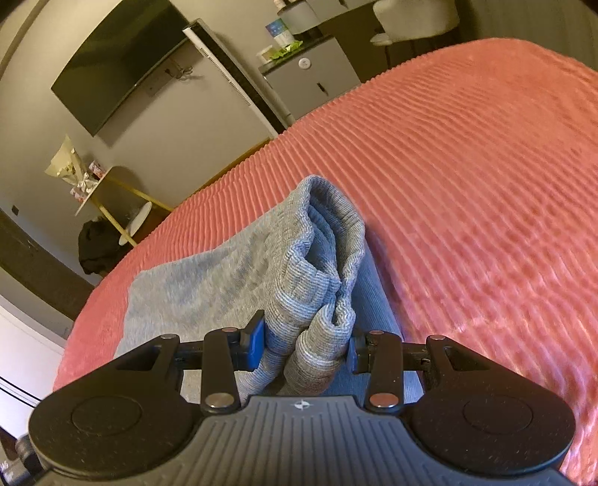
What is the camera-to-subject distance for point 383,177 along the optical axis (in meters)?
0.32

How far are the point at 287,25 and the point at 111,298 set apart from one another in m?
1.54

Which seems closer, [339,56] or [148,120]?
[339,56]

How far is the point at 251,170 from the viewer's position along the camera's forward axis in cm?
54.6

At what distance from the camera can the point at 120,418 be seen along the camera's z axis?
4.4 centimetres

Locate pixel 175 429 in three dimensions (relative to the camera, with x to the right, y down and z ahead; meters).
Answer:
(-0.027, 0.037, 0.046)

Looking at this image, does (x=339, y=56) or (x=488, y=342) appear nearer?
(x=488, y=342)

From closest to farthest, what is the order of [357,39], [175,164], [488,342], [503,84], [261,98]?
[488,342] → [503,84] → [357,39] → [261,98] → [175,164]

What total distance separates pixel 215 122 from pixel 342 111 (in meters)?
1.50

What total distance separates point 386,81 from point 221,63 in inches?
45.16

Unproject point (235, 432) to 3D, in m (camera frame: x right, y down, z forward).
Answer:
(-0.014, 0.037, 0.049)

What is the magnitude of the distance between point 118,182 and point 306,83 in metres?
1.48

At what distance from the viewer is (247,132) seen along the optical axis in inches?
69.84

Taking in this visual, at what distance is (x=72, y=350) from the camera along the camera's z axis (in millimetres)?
629

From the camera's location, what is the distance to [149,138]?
5.329 feet

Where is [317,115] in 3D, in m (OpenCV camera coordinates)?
(0.029, -0.297, 0.547)

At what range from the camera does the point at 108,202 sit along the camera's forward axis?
1802 millimetres

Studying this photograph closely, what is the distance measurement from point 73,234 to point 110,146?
97.7 cm

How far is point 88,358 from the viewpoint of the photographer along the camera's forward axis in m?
0.52

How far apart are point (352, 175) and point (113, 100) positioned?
1.83 m

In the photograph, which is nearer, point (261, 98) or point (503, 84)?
point (503, 84)

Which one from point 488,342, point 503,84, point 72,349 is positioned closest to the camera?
point 488,342

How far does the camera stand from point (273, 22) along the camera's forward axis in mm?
1173
